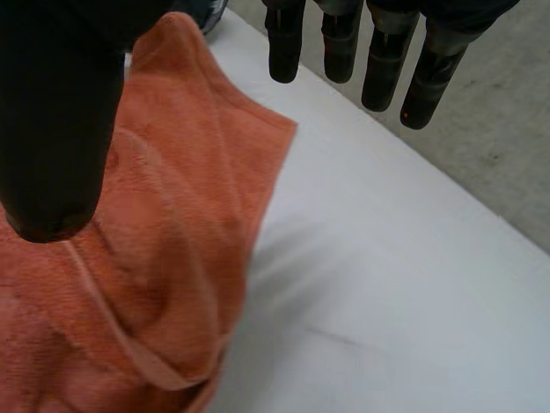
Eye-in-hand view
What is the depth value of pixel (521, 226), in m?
Close to 0.610 m.

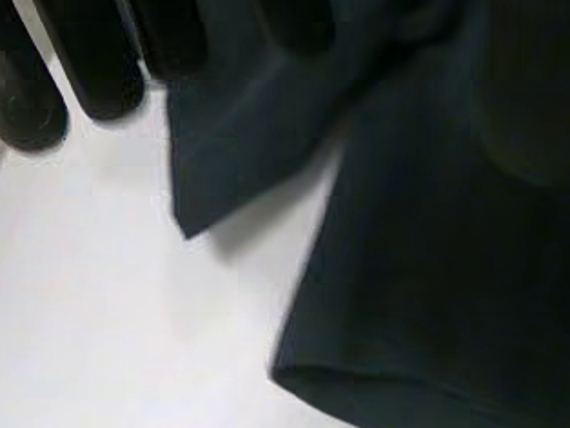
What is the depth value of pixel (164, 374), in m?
Close to 0.361 m.

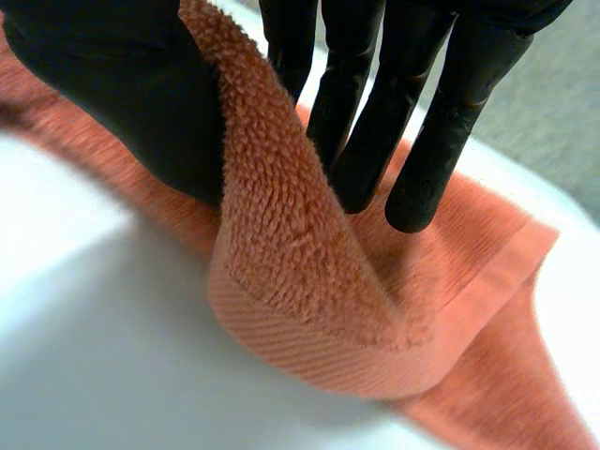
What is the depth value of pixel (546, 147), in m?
Close to 0.598 m.

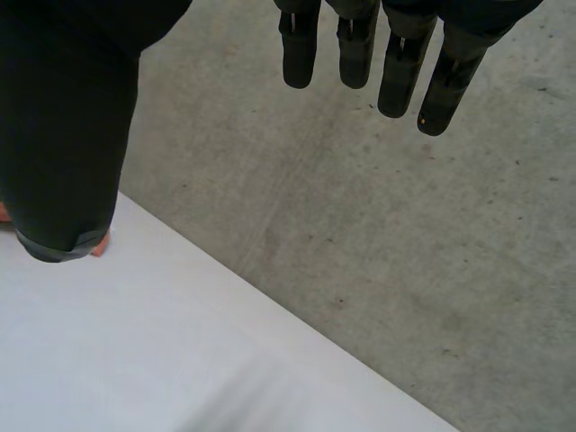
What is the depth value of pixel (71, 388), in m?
Close to 0.319 m.

